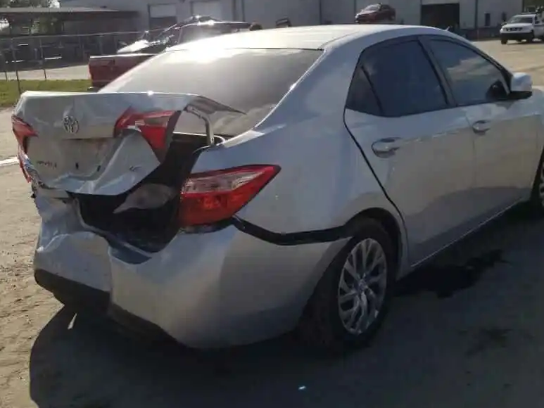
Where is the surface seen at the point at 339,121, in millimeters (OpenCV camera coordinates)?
(348, -427, 3706)

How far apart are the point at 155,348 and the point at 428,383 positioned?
1508mm

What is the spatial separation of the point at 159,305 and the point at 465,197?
2.39m

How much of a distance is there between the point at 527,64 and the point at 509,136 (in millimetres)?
20884

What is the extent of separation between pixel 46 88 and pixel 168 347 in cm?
2102

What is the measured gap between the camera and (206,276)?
3.16m

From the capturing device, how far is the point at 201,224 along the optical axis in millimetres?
3193

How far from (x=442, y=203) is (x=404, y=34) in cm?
110

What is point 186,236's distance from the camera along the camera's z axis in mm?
3212

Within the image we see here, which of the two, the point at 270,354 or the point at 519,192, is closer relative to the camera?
the point at 270,354

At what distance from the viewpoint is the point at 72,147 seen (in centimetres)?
357

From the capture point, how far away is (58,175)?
3.66m

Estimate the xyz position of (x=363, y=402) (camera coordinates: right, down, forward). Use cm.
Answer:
(44, 96, 341)

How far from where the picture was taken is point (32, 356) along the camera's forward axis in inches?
156

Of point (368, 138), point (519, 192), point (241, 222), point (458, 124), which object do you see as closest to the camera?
point (241, 222)

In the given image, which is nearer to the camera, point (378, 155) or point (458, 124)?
point (378, 155)

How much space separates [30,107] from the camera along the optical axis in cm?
371

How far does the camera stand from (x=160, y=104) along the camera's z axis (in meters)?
3.22

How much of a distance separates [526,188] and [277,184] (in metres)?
3.13

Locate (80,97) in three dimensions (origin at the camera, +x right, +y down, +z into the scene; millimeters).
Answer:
(-934, -519, 3447)

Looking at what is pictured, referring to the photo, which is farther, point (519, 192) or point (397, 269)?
point (519, 192)

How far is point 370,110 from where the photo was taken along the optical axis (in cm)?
396

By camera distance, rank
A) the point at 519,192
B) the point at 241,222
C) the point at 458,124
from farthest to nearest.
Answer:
the point at 519,192
the point at 458,124
the point at 241,222
